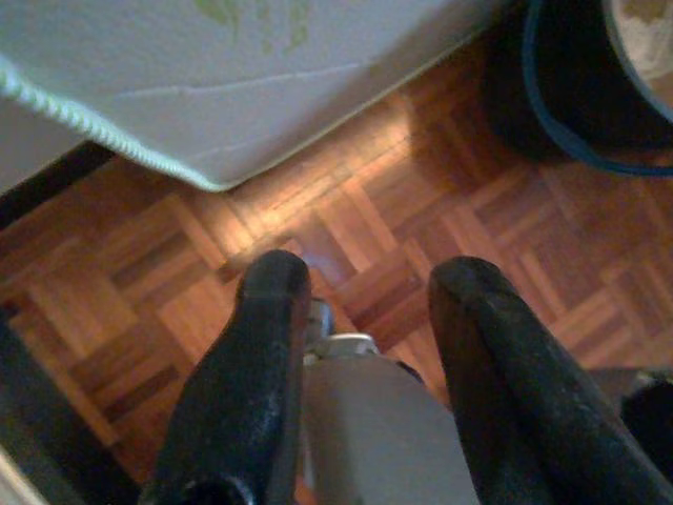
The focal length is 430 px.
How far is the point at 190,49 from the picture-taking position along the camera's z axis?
209mm

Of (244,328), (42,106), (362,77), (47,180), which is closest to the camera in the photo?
(244,328)

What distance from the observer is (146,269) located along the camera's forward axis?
2.039 feet

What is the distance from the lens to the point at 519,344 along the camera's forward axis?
2.57 inches

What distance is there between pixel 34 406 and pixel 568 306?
2.643ft

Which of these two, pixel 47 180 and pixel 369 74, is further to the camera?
pixel 47 180

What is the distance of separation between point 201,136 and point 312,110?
180 mm

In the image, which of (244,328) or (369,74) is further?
(369,74)

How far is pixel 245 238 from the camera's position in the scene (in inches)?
24.83

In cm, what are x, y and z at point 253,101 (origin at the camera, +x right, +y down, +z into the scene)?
(-6.4, -11.9, 32.5)

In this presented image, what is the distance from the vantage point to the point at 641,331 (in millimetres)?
708

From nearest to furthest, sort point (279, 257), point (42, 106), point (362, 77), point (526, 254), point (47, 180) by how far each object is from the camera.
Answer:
1. point (279, 257)
2. point (42, 106)
3. point (362, 77)
4. point (47, 180)
5. point (526, 254)

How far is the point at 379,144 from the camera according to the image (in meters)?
0.64

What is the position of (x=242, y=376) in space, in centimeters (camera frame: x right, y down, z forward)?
(-1.3, 1.7, 6.0)

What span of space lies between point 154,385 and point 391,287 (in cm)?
38.5

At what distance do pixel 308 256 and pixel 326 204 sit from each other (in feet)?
0.27

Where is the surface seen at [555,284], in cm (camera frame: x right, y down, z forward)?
(35.8, 4.7, 68.6)

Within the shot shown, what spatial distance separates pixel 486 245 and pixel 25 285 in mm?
691

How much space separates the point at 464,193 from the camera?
2.165 ft

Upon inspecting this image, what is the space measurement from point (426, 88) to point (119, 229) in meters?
0.50

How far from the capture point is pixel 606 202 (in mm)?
685

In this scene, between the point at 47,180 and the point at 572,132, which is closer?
the point at 572,132

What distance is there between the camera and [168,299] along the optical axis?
2.052 feet
